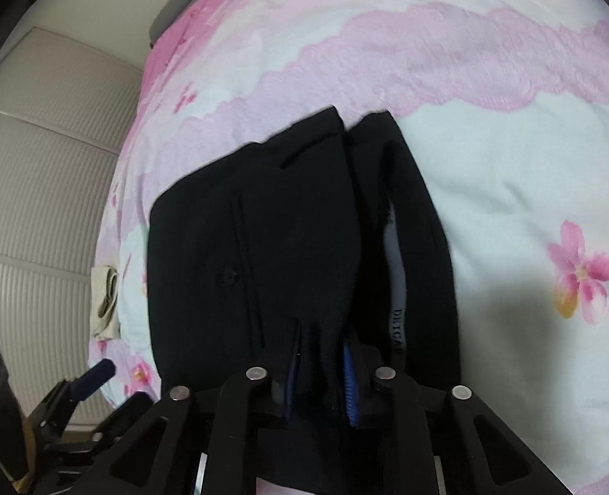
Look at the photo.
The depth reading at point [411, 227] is 0.134 m.
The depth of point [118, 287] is 0.519 m.
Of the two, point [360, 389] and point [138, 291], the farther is point [138, 291].
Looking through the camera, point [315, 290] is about 0.137 m away.
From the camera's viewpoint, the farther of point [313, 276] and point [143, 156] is point [143, 156].
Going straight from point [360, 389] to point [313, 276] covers 0.080 m.
